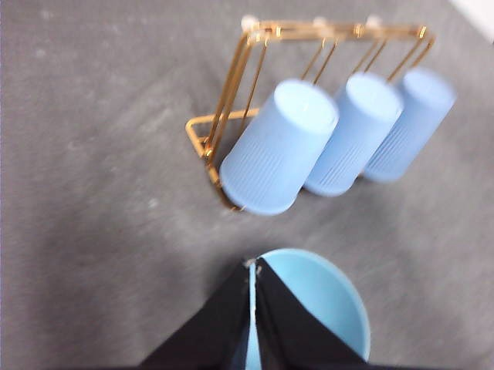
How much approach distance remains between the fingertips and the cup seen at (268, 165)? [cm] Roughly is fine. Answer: 18 cm
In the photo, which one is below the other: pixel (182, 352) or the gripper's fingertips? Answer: pixel (182, 352)
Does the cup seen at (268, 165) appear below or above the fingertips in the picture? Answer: above
